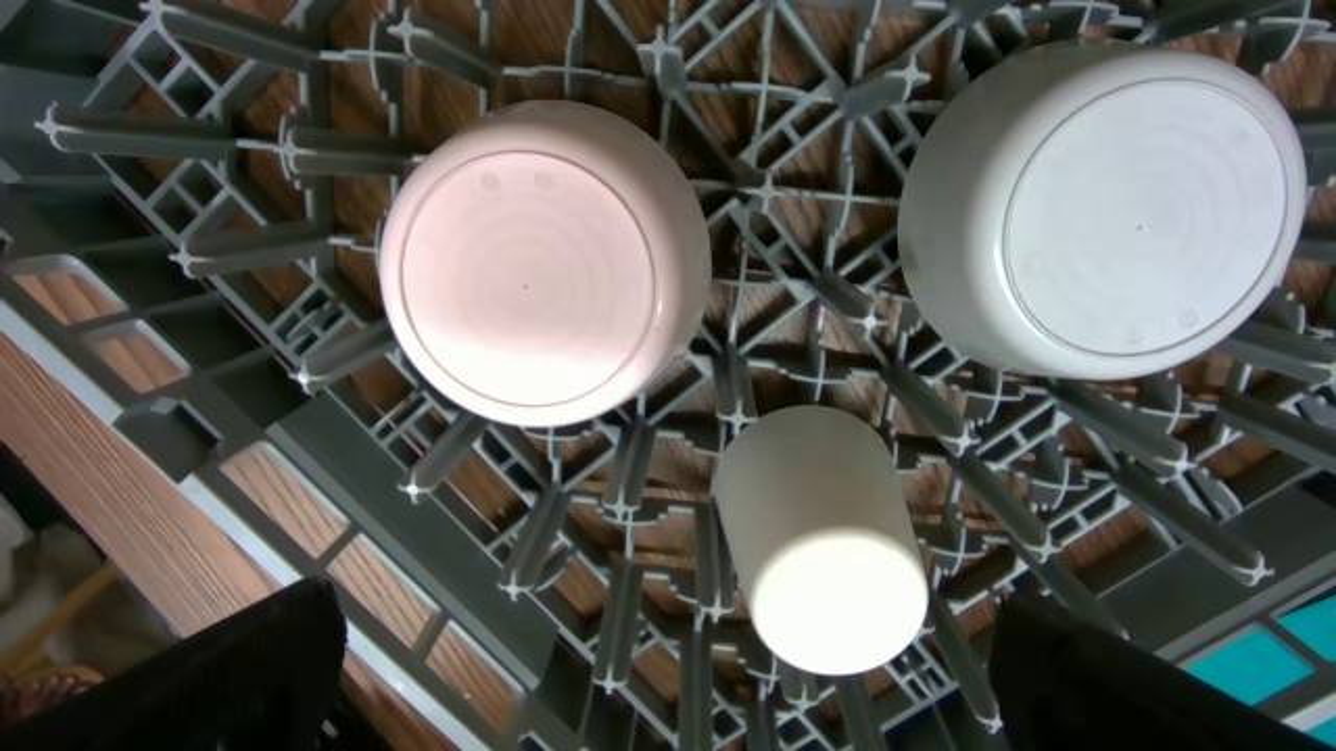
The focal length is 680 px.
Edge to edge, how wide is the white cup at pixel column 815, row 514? That'd be about 6.0 cm.
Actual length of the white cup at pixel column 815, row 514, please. That's around 10.0 cm.
